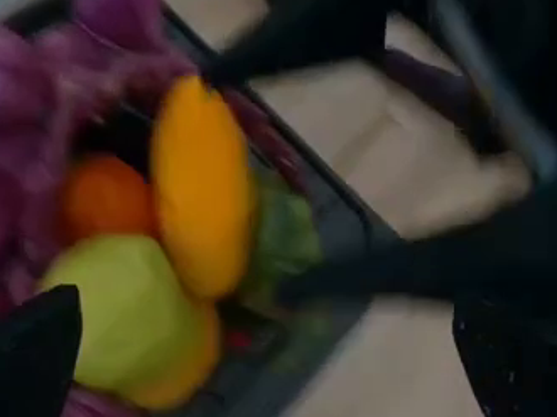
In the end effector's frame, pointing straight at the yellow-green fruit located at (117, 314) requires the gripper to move down.
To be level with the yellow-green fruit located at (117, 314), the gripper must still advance 117 millimeters.
